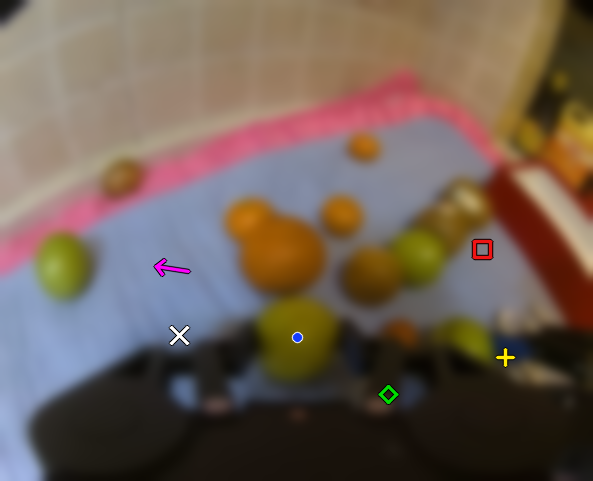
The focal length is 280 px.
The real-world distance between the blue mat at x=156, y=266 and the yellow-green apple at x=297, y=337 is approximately 13.1 cm.
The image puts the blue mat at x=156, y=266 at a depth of 19.4 cm.
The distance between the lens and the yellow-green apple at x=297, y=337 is 12.7 cm.
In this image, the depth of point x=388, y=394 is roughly 6.4 cm.
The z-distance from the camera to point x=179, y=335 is 16.6 cm.
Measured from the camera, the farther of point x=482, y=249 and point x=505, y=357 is point x=482, y=249.
